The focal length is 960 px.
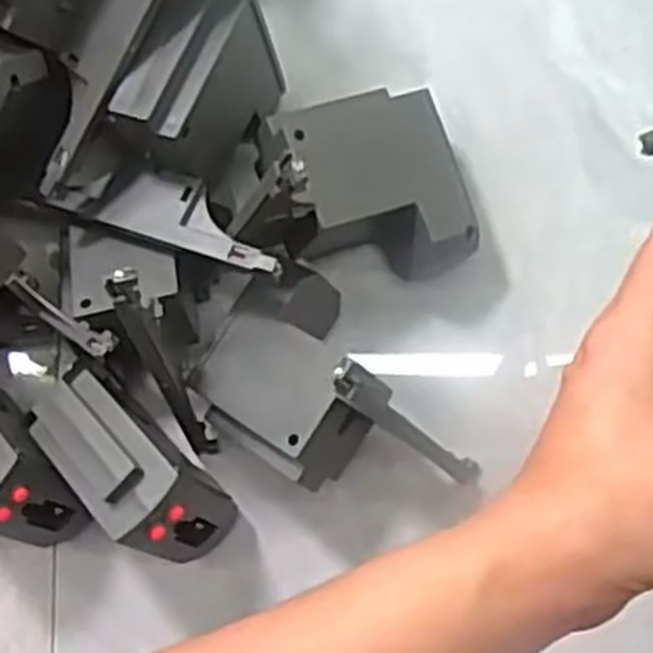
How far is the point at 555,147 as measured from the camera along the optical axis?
476mm

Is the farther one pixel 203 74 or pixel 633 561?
pixel 203 74

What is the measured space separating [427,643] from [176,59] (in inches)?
10.27

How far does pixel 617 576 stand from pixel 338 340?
24.2 centimetres

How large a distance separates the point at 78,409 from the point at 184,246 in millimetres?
84

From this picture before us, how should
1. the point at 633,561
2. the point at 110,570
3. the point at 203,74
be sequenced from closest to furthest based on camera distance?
the point at 633,561 → the point at 203,74 → the point at 110,570

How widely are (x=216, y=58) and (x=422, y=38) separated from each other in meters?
0.122

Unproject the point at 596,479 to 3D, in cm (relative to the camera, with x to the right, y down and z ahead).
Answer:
(6.6, 3.9, 24.7)

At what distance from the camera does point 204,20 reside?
40.6 centimetres

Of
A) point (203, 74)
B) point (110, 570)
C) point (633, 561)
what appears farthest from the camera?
point (110, 570)

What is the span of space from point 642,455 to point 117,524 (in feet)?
0.737

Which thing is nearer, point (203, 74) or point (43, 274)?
point (203, 74)

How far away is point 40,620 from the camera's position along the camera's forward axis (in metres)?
0.462

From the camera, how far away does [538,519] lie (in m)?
0.248

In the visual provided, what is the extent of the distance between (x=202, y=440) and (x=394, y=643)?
0.231 meters

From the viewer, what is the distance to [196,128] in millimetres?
409

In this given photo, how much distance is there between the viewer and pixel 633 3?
484 mm

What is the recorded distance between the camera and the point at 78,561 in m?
0.464

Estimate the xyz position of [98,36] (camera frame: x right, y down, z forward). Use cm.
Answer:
(-9.5, -11.7, 40.2)

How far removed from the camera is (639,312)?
0.268m

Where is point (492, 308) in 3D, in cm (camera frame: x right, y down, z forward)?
(7.6, -0.6, 47.0)

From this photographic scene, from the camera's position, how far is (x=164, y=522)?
397 millimetres
